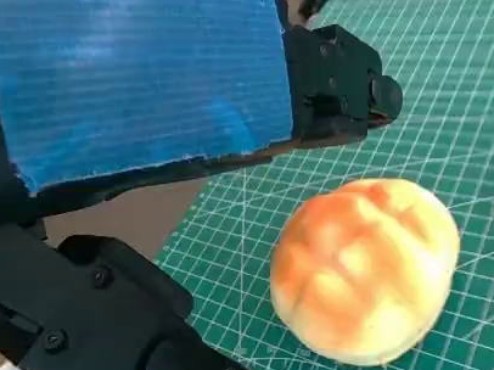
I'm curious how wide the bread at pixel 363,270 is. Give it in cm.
The width of the bread at pixel 363,270 is 6.8 cm.

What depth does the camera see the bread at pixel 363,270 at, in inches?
In camera coordinates, the bread at pixel 363,270 has a depth of 6.6 in.

